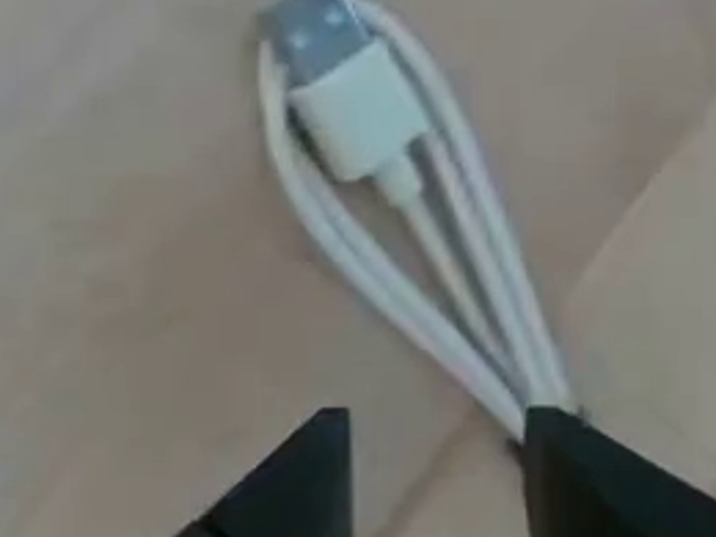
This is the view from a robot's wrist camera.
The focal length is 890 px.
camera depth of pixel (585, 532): 8.4 centimetres
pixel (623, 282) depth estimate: 15.4 centimetres
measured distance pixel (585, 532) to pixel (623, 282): 7.8 centimetres
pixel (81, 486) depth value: 13.6 centimetres
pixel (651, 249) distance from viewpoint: 15.5 centimetres
